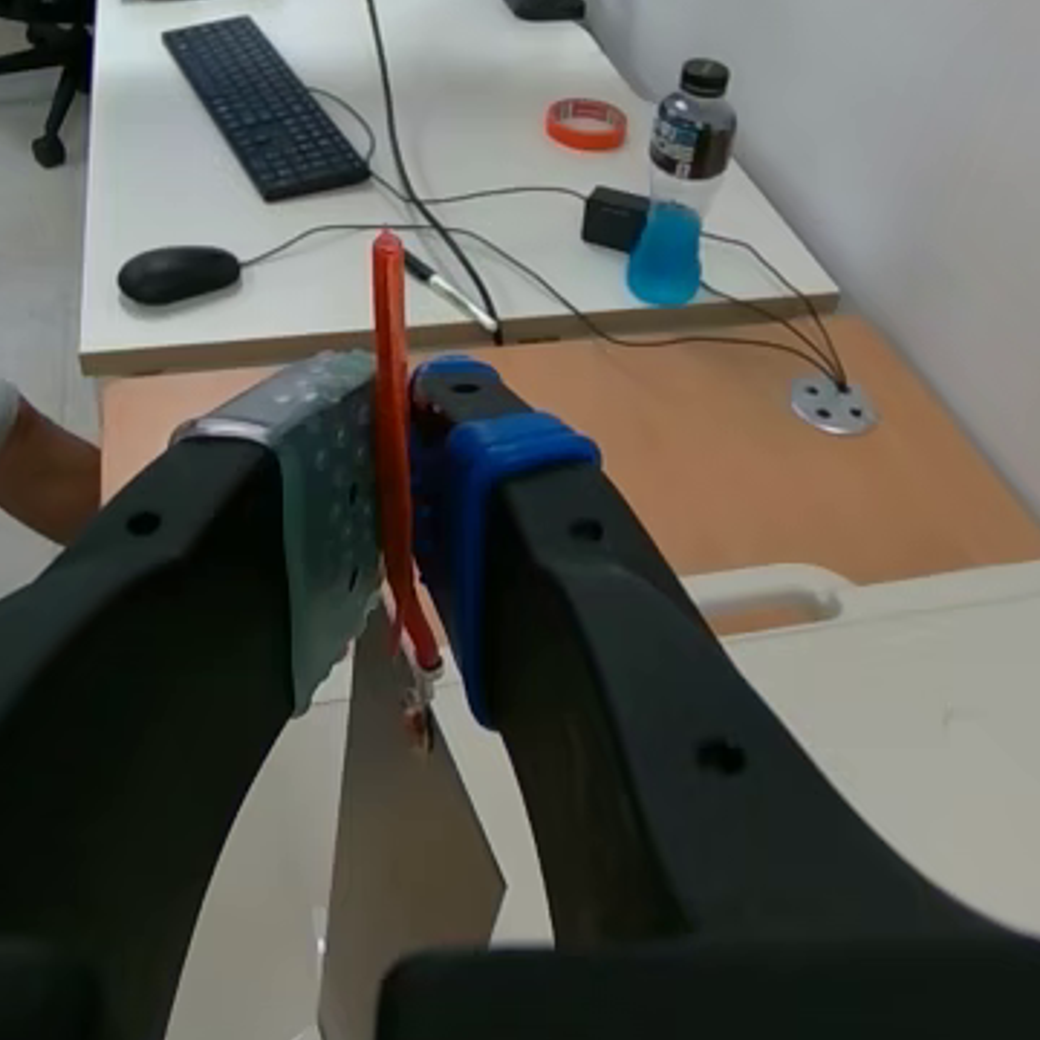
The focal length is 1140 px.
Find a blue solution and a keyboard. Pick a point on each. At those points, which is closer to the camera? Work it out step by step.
Blue solution: at (668, 261), depth ≈ 103.3 cm
Keyboard: at (296, 154), depth ≈ 115.9 cm
Depths: 103.3 < 115.9
Closer: blue solution
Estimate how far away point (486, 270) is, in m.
1.055
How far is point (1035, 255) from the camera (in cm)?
85.6
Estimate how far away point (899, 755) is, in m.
0.451
